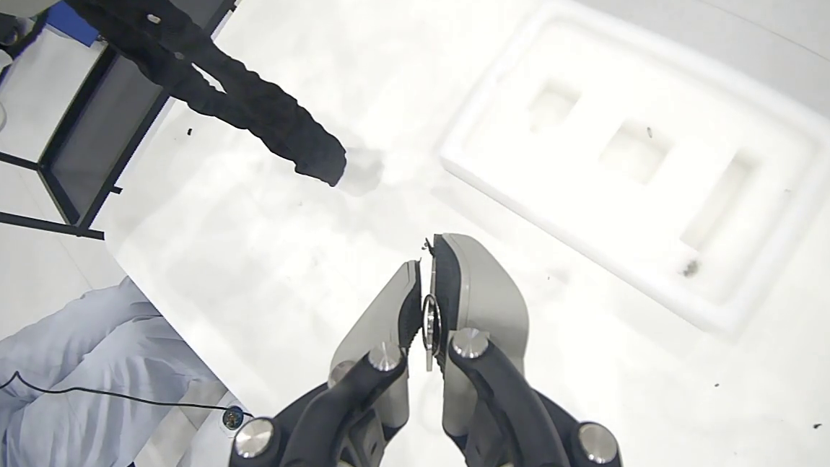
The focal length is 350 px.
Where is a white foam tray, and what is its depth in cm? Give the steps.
Location: (678, 172)
Endpoints: (496, 60), (795, 242)
Size in the image = √((795 - 496)² + (242 - 60)²) = 350 px
Physical size ≈ 32.3 cm
Depth = focal length · physical size / size in the image = 350 · 32.3 / 350 = 32.3 cm
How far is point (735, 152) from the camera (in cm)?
29.4
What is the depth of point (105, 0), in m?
0.152
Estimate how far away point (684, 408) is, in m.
0.309
